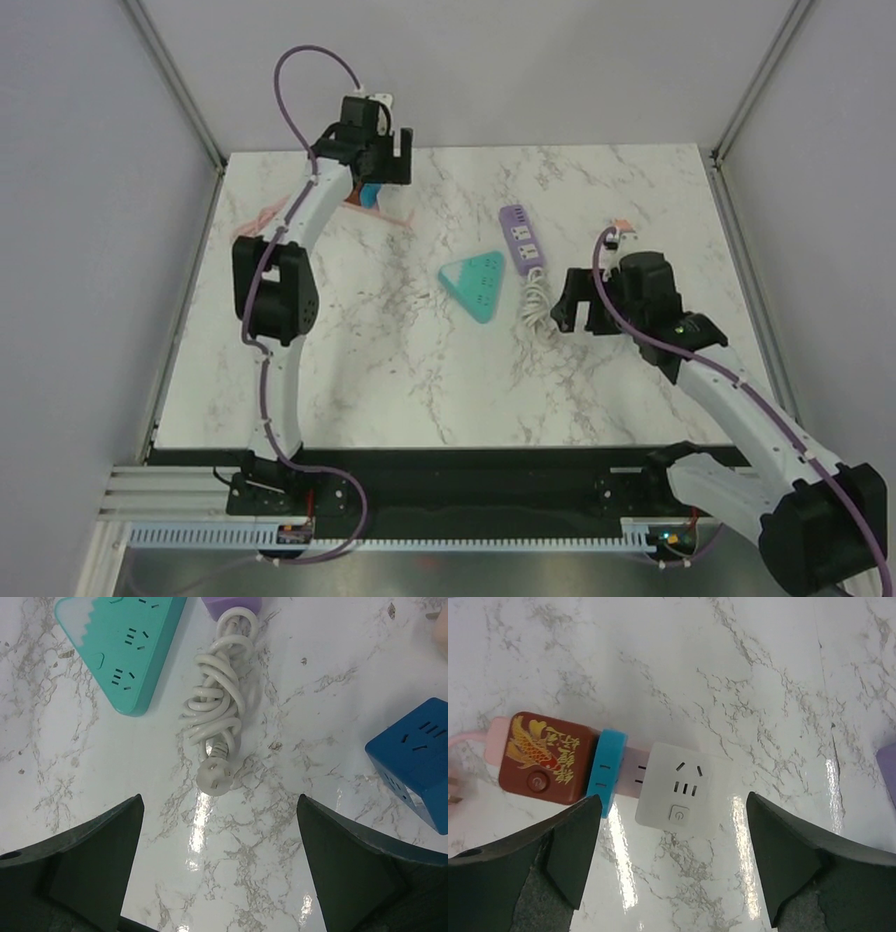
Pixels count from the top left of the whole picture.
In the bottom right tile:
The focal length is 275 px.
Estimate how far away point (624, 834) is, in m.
0.275
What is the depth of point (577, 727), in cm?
18.4
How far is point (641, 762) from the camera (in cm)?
24.5
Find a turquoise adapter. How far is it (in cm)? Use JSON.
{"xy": [605, 771], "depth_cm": 18.6}
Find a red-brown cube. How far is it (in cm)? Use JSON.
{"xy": [543, 757], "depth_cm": 18.1}
